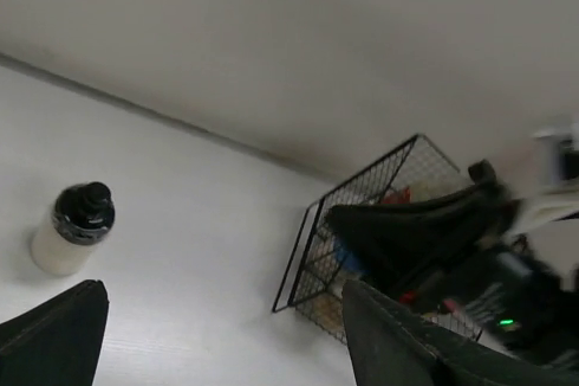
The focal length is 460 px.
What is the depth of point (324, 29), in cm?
59.0
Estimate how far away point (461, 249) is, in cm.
29.3
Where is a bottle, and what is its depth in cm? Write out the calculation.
Pixel: (79, 220)
Endpoints: (49, 212), (100, 243)
Span in the image = √((100 − 49)² + (243 − 212)²) = 60 px
Physical span ≈ 5.5 cm
Distance from the camera = focal length × physical span ÷ span in the image = 460 × 5.5 ÷ 60 = 42.2 cm
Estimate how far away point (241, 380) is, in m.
0.590
